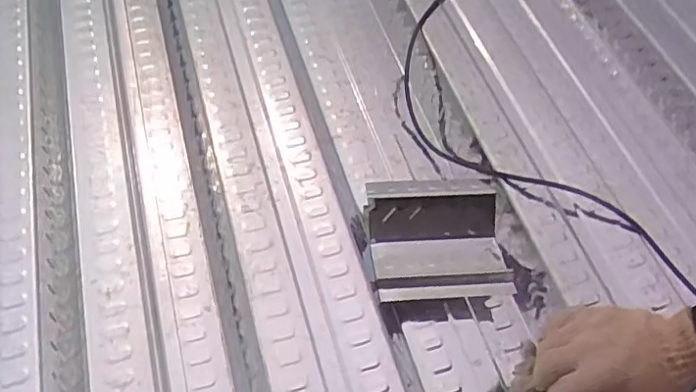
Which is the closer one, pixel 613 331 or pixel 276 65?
pixel 613 331

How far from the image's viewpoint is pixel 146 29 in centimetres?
82.7

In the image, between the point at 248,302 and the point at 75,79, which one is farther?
the point at 75,79

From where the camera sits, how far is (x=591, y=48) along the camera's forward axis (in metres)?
0.886

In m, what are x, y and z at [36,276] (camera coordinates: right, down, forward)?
(-0.324, 0.084, 0.600)

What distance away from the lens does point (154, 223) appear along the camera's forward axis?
26.78 inches

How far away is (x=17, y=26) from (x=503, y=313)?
74.6cm

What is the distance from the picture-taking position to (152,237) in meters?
0.670

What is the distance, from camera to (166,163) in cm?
72.3

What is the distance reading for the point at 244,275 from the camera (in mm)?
614

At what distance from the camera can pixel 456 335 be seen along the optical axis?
25.52 inches

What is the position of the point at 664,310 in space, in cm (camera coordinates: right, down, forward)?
(35.0, 12.6, 63.8)

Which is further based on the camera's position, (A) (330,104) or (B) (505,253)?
(A) (330,104)

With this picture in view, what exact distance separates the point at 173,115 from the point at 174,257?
0.216 m

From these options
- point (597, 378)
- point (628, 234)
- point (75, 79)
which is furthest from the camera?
point (75, 79)

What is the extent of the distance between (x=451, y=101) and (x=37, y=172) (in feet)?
1.717

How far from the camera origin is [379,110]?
31.30 inches

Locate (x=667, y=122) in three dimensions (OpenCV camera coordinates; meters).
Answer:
(0.449, -0.104, 0.811)

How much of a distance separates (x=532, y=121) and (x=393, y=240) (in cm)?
25.1

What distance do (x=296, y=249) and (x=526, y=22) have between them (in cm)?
53.5

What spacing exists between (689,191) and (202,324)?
646 millimetres

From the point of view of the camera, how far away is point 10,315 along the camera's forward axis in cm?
56.6

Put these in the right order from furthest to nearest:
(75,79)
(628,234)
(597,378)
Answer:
(75,79) → (628,234) → (597,378)
